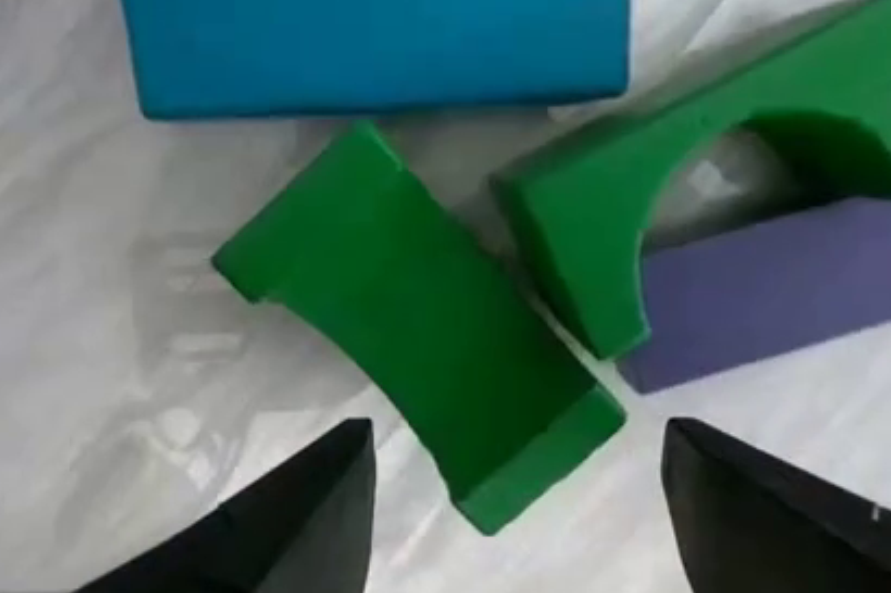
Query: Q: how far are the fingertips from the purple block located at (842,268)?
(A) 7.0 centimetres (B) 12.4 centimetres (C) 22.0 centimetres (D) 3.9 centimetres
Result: A
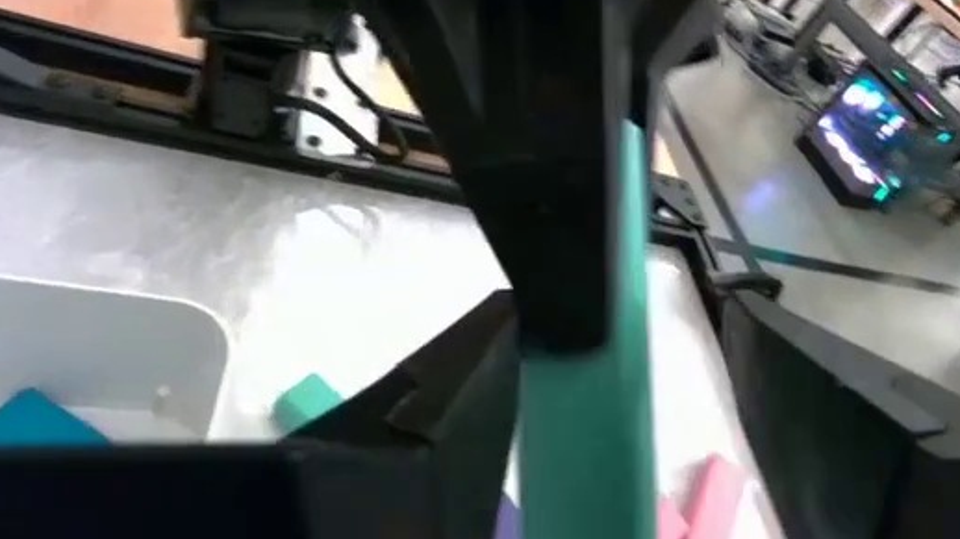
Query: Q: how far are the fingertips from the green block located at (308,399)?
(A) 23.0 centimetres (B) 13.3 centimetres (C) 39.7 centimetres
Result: A
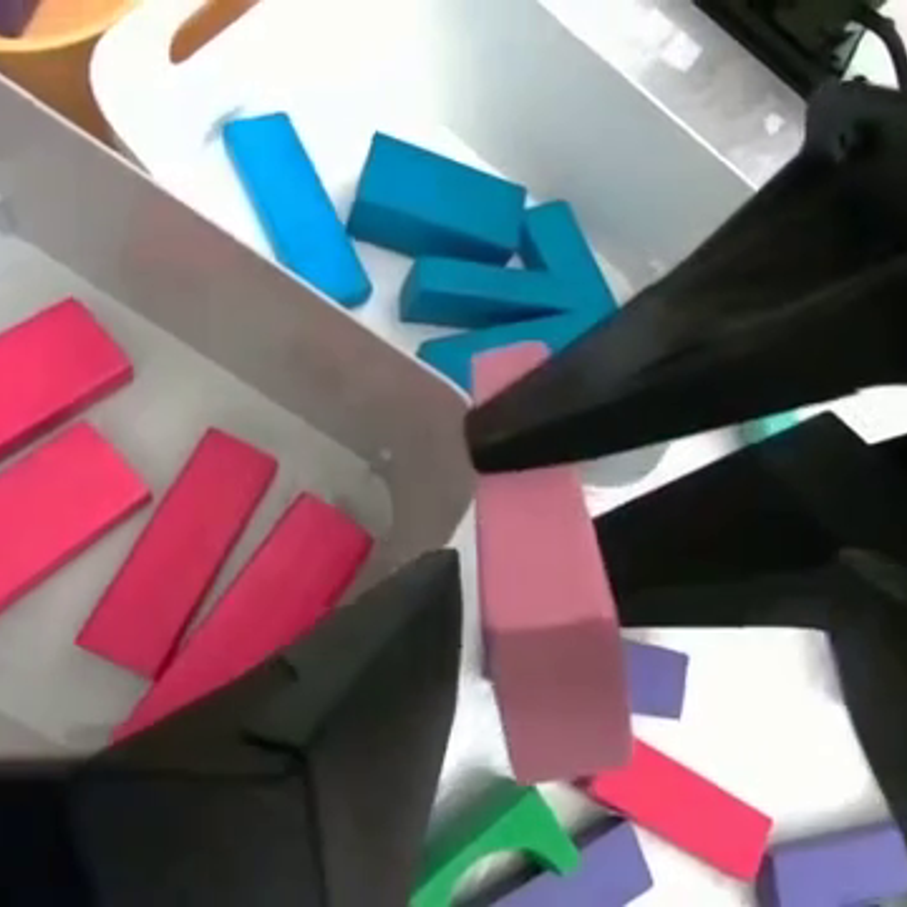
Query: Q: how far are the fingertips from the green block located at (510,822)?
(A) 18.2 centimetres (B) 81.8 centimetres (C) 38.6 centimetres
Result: A
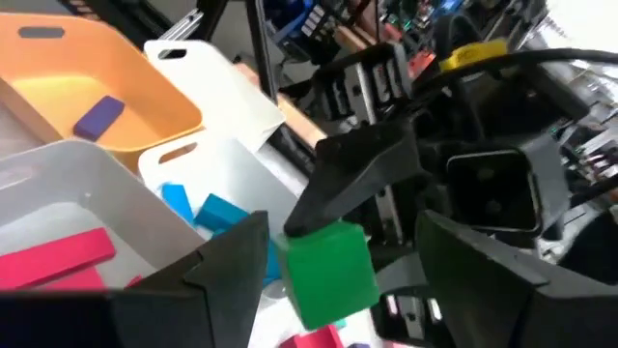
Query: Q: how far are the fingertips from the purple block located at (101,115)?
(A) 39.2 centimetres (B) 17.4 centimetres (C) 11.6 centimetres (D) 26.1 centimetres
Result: A
